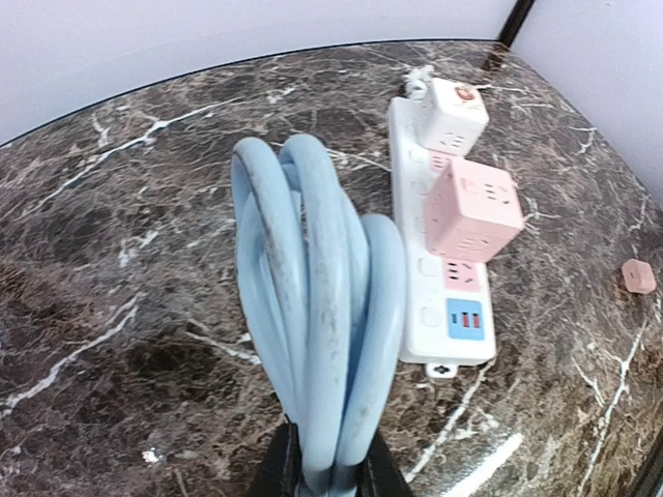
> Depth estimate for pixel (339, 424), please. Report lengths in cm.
7 cm
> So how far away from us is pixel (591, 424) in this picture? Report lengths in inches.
10 in
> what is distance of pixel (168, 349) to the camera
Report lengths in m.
0.24 m
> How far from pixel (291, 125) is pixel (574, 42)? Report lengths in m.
0.70 m
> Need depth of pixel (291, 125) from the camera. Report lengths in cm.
38 cm
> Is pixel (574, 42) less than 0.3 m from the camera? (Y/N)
N
